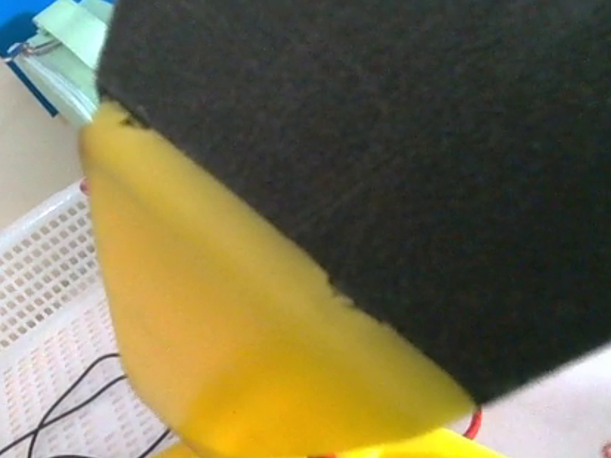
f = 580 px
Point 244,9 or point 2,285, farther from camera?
point 2,285

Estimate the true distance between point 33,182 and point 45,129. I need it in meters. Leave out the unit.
0.059

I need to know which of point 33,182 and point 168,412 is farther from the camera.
point 33,182

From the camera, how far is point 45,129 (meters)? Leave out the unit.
0.629

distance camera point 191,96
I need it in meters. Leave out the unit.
0.040

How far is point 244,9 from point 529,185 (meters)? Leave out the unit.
0.021

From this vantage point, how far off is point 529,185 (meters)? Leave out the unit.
0.034

